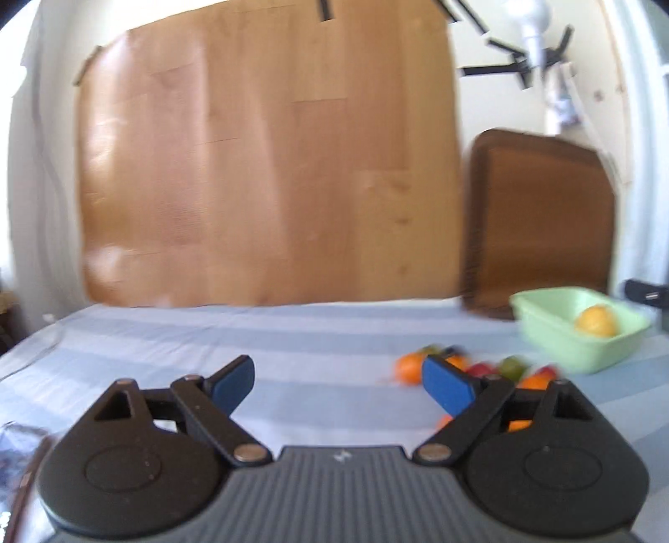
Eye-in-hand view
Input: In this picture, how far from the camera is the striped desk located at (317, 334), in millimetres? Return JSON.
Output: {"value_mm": 416}
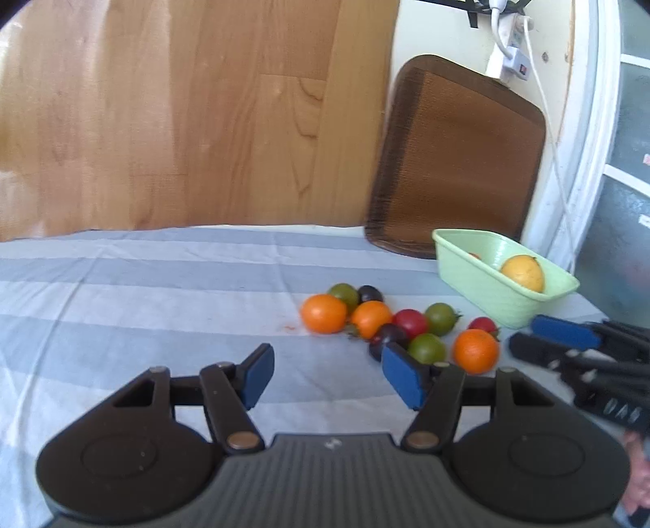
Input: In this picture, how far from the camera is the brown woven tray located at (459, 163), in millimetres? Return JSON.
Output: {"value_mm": 450}
